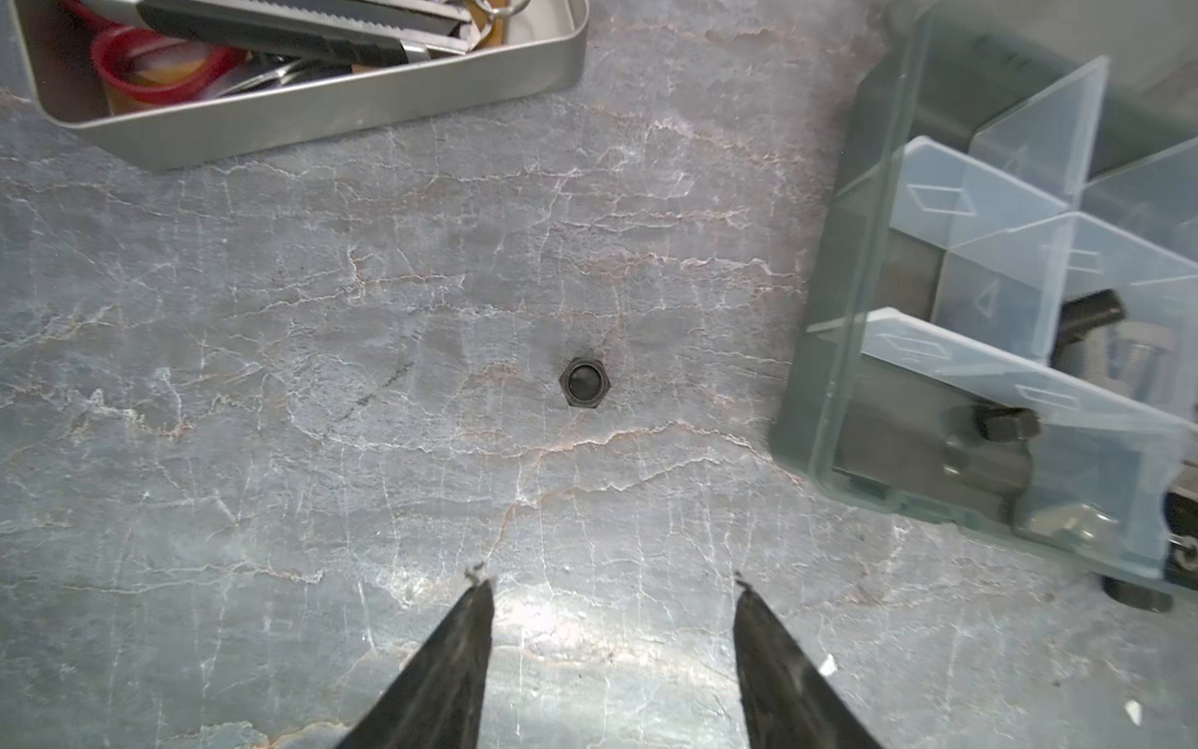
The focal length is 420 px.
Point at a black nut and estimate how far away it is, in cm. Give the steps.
Location: (584, 378)
Edge pixels: (575, 359), (594, 407)
Span in the image = sqrt((594 - 575)^2 + (407 - 359)^2) = 52 px
Actual span ≈ 2.2 cm
Distance from the camera = focal length * actual span / span in the image = 420 * 2.2 / 52 = 17.8 cm
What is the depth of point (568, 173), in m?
0.20
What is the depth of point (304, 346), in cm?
18.0
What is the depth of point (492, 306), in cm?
19.1
